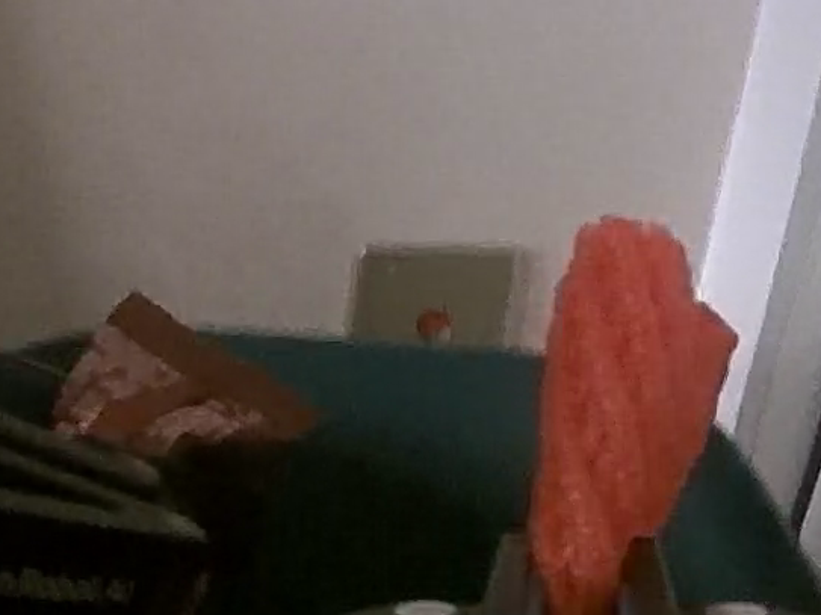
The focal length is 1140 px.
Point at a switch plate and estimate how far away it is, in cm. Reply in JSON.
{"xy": [452, 298], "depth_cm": 56.9}
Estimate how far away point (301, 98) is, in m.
0.500
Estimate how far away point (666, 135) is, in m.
0.566
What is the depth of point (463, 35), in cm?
51.2
